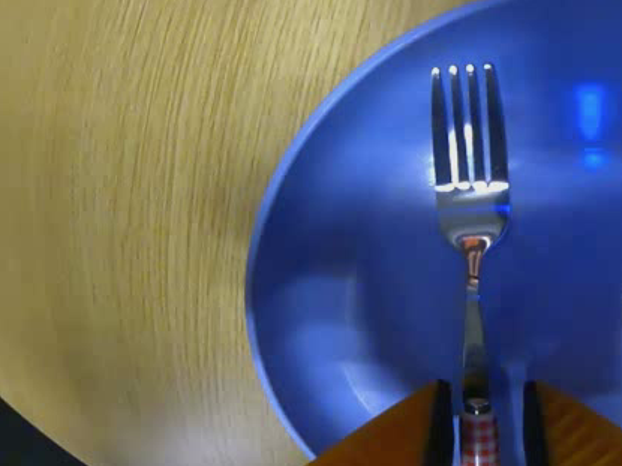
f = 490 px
the spot at (204, 201)–the fork at (471, 235) distance: 11 centimetres.
camera-nearest of the spot at (444, 18) and the fork at (471, 235): The spot at (444, 18).
the spot at (466, 30) camera range: 11 centimetres.
the spot at (444, 18) ↔ the spot at (254, 11) distance: 9 centimetres.
more distant: the spot at (597, 200) or the spot at (254, 11): The spot at (254, 11).
camera-to-spot at (493, 337) distance: 14 centimetres.
